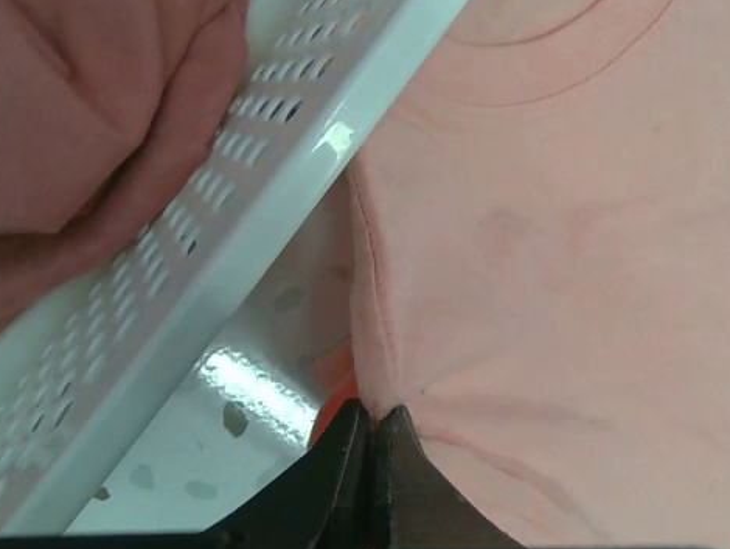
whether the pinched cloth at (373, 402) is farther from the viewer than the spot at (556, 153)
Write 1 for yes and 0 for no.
0
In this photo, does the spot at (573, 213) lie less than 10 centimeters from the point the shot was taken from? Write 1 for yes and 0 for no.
0
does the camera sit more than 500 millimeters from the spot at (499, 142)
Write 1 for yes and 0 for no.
0
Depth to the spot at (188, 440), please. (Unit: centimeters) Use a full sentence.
The spot at (188, 440) appears at a camera distance of 21.0 centimeters.
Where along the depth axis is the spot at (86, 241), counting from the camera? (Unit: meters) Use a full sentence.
Measured from the camera, the spot at (86, 241) is 0.159 meters away.
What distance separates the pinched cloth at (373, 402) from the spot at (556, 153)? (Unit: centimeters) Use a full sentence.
Taking depth into account, the pinched cloth at (373, 402) and the spot at (556, 153) are 13.1 centimeters apart.
